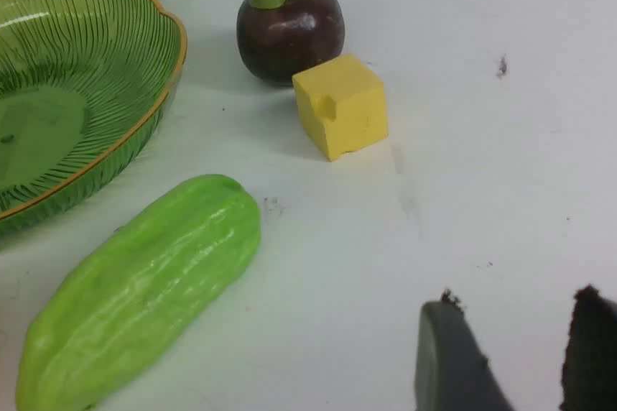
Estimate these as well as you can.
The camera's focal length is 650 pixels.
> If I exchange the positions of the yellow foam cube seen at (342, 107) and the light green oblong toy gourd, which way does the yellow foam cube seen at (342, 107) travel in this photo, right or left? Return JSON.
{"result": "left"}
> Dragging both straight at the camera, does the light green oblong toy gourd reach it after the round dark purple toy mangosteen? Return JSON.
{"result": "no"}
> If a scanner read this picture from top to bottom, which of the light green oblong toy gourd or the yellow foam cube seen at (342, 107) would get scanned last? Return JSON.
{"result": "the light green oblong toy gourd"}
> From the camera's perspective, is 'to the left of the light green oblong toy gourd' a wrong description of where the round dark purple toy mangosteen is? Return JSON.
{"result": "yes"}
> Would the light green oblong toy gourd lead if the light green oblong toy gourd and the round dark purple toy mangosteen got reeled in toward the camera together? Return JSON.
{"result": "yes"}
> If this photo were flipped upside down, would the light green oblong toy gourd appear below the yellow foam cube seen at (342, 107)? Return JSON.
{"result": "no"}
